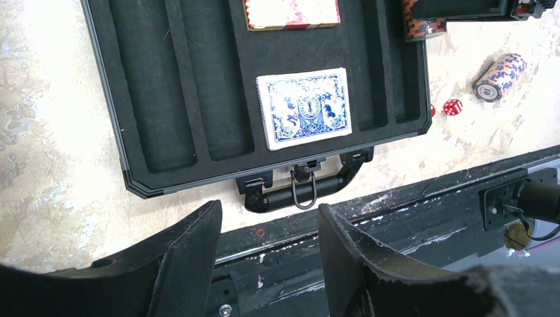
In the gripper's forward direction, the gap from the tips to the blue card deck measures 143 millimeters.
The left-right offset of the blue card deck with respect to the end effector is 26 millimeters to the right.
